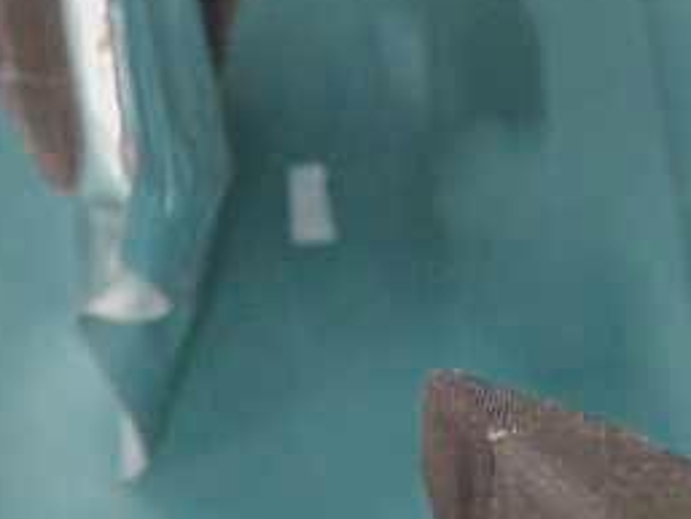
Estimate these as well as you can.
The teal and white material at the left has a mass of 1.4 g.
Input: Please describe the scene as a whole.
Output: A teal surface fills most of the view, with soft shadows and a small pale rectangular patch near the middle. At the left, a teal and white piece of material that appears folded or creased hangs beside a grey-brown gripper finger. Another grey-brown finger with a textured face enters from the lower right.
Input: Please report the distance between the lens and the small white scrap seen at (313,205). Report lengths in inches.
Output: Approx. 15.9 inches
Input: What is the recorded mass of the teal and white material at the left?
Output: 1.4 g
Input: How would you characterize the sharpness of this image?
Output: Blurry and low in detail.
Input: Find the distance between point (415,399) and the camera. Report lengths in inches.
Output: Approx. 15.5 inches
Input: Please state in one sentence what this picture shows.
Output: The picture shows a blurry close view of a teal surface with a small pale rectangular patch, a folded teal and white piece of material at the left, and grey-brown gripper fingers at the edges.
